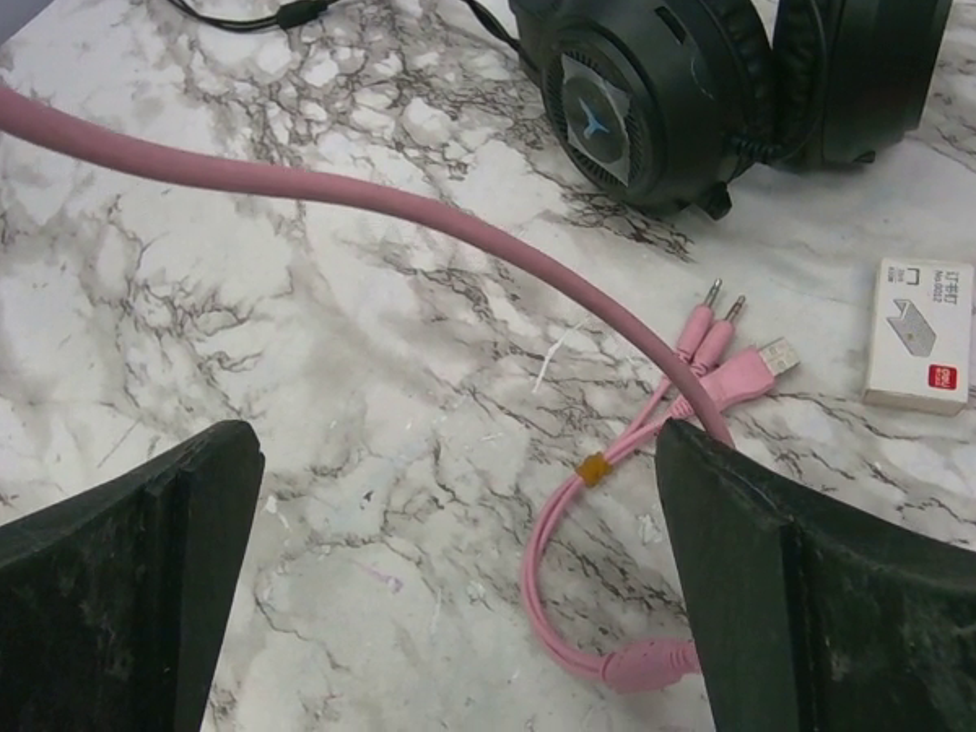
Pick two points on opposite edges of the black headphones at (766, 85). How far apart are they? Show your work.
Physical size ≈ 14.1 cm
Endpoints: (539, 85), (928, 85)
Apparent size = 928 - 539 = 389 px
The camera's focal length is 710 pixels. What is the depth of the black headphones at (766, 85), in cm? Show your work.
Depth = focal length × physical size / apparent size = 710 × 14.1 / 389 = 25.7 cm
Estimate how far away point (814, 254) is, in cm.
28.9
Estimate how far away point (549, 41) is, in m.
0.280
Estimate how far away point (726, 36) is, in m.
0.240
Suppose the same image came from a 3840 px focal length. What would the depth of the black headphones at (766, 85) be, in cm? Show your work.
Depth = focal length × physical size / apparent size = 3840 × 14.1 / 389 = 139.2 cm
